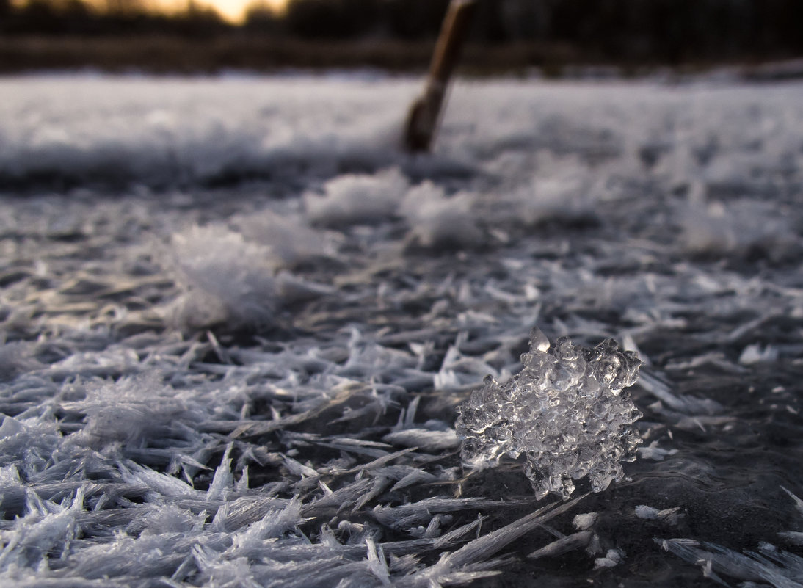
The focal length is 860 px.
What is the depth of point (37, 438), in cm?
22.9
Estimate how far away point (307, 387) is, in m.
0.269
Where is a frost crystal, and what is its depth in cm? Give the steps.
Location: (557, 416)
Edges: (462, 440), (628, 397)
Size in the image = sqrt((628 - 462)^2 + (440 - 397)^2) = 171 px
Physical size ≈ 4.2 cm
Distance from the camera = focal length * physical size / size in the image = 860 * 4.2 / 171 = 21.1 cm
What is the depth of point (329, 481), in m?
0.223
